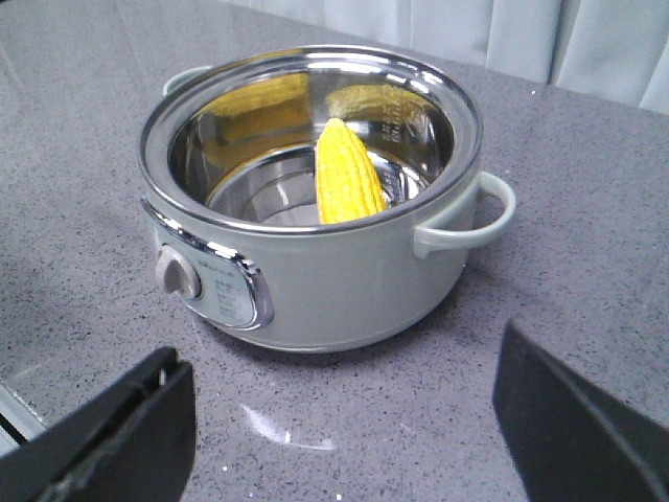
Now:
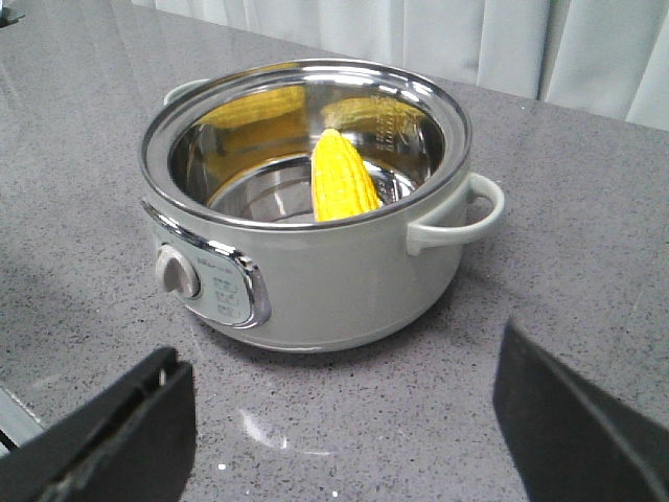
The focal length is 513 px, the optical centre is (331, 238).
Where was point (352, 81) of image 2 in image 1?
[359, 69]
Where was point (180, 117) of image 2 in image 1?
[179, 109]
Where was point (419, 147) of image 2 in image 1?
[427, 139]
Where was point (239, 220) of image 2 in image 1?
[241, 223]
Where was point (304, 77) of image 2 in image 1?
[308, 65]
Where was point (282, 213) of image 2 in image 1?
[285, 204]
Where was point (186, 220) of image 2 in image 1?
[186, 221]
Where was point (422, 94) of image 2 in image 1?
[432, 85]
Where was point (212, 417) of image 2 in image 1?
[215, 417]
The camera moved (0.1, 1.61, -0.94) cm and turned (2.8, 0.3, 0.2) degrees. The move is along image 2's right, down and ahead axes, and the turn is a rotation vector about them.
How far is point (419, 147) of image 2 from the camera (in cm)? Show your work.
In image 1: (427, 139)
Lens distortion: small
Without the rotation = (427, 139) rotated by (-2.8, -0.3, -0.2) degrees = (423, 165)
Disparity in y = 165 - 147 = 18 px
Pixels from centre = 165 - 238 = -73 px
Depth = (focal length * move down - pixels from centre * move ahead) / disparity = (513 * 1.61 - (-73) * (-0.94)) / 18 = (825.93 - 68.62) / 18 = 757.31 / 18 = 42.1 cm
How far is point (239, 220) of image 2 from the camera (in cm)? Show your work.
In image 1: (241, 223)
Lens distortion: small
Without the rotation = (241, 223) rotated by (-2.8, -0.3, -0.2) degrees = (238, 248)
Disparity in y = 248 - 220 = 28 px
Pixels from centre = 248 - 238 = 10 px
Depth = (focal length * move down - pixels from centre * move ahead) / disparity = (513 * 1.61 - 10 * (-0.94)) / 28 = (825.93 - (-9.4)) / 28 = 835.33 / 28 = 29.8 cm
